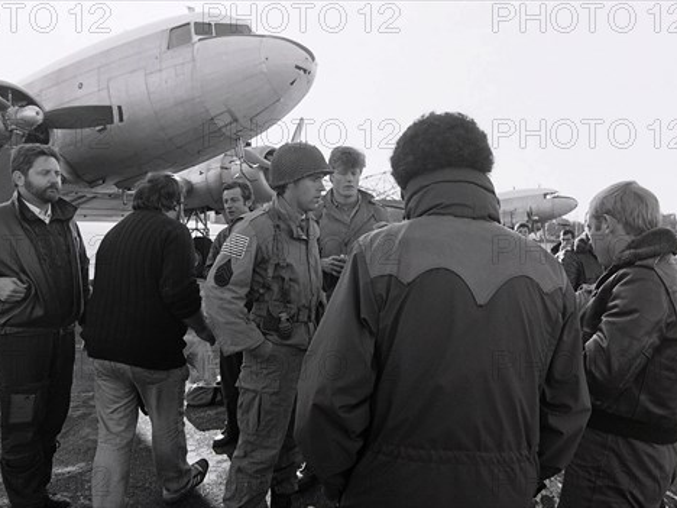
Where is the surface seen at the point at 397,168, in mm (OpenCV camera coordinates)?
(197, -286, 1702)

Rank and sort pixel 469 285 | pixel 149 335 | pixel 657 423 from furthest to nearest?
1. pixel 149 335
2. pixel 657 423
3. pixel 469 285

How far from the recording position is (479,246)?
4.98ft

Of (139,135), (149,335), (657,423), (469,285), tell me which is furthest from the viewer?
(139,135)

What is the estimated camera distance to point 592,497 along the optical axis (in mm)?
2202

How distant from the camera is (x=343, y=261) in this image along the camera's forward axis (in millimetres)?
3834

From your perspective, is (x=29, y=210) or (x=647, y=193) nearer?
(x=647, y=193)

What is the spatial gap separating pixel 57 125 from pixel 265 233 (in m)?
8.57

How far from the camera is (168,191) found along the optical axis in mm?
3247

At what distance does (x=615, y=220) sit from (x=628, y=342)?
0.61 m

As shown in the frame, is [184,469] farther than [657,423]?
Yes

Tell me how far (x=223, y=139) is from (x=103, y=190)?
11.5 feet

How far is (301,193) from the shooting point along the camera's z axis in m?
3.10

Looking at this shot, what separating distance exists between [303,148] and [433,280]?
1.86m

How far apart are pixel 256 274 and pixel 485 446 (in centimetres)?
187

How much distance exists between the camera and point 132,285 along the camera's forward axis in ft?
10.0

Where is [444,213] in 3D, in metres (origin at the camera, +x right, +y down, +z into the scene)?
(0.33, -0.13, 1.58)

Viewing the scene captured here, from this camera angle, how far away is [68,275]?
11.1ft

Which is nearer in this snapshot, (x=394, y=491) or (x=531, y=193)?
(x=394, y=491)

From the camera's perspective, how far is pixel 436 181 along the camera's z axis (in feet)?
5.28

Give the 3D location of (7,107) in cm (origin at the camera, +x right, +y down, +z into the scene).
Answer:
(-595, -263, 923)

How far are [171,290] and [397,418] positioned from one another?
77.0 inches

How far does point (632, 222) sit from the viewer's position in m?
2.32
